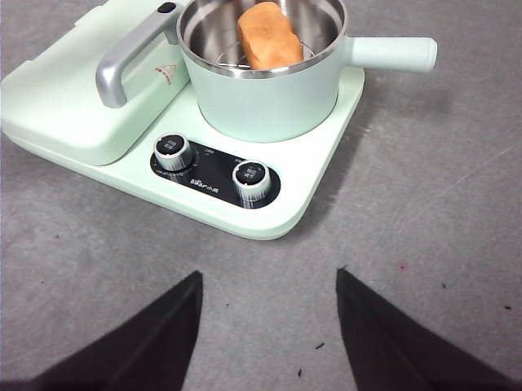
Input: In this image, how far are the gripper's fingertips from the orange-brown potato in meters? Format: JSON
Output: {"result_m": 0.269}
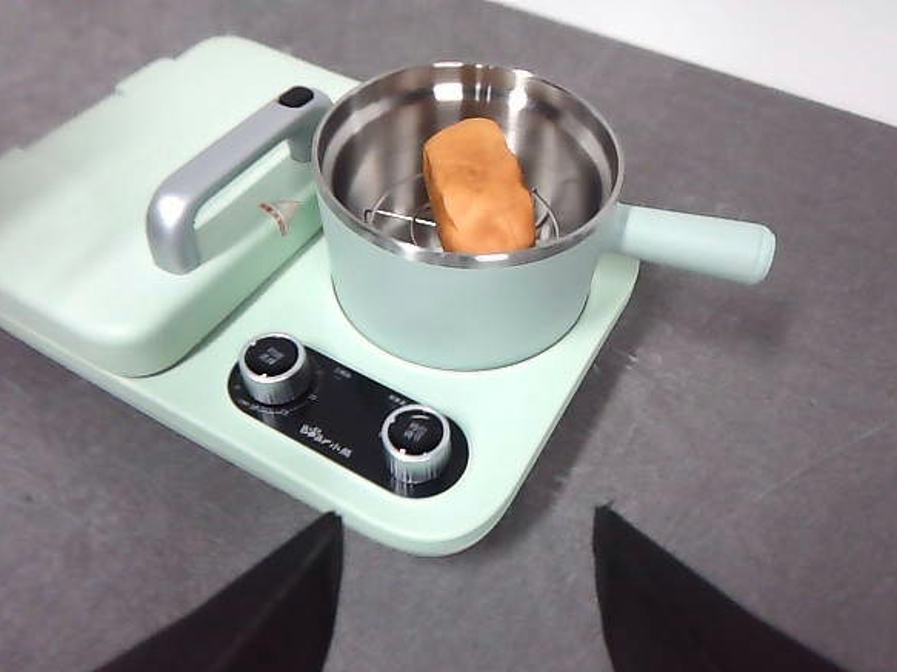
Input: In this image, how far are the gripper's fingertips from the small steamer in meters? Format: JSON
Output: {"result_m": 0.299}
